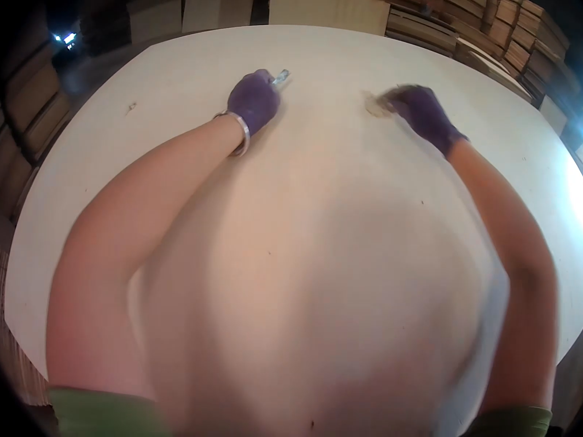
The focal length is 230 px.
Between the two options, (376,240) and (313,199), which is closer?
(376,240)

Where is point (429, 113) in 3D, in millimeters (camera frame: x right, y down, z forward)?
(190, -146, 244)

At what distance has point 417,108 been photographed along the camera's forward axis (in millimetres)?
258

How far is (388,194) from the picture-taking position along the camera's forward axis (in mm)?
260

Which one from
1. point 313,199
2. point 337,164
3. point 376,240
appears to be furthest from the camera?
point 337,164

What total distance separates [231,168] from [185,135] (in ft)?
0.277

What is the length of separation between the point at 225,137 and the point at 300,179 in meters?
0.101

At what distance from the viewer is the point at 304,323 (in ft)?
0.631

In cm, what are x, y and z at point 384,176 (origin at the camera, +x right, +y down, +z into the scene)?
(12.2, -5.6, 27.5)

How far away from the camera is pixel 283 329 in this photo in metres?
0.191

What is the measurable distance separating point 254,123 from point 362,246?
0.626 ft

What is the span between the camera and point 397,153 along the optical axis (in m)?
0.298

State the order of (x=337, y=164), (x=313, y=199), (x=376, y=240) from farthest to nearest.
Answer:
(x=337, y=164), (x=313, y=199), (x=376, y=240)

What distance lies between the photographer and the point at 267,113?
267 mm

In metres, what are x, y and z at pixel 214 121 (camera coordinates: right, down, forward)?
(-0.083, -0.101, 0.213)

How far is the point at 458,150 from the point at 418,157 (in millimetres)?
78

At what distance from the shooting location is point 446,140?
231mm

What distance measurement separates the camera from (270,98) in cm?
26.9

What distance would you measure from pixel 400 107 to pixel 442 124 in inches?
3.15

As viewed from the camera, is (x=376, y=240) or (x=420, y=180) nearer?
(x=376, y=240)

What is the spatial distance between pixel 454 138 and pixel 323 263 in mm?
234

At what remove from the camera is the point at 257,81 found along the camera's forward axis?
0.896 feet
